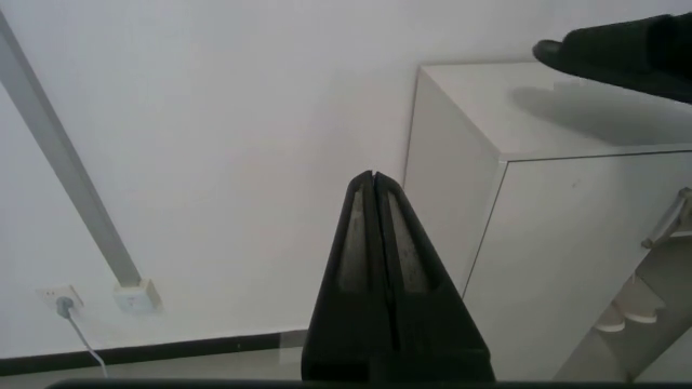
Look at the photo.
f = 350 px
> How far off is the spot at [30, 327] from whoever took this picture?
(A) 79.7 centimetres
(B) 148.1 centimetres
A
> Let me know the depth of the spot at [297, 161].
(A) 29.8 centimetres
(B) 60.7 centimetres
B
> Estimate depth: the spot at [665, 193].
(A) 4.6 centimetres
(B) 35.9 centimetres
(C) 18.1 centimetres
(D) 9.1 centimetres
B
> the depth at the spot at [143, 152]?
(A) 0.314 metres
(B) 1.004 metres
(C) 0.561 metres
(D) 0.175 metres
C
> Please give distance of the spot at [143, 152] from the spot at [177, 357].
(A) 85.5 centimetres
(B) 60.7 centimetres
B
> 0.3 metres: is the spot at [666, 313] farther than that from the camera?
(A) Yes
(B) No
A
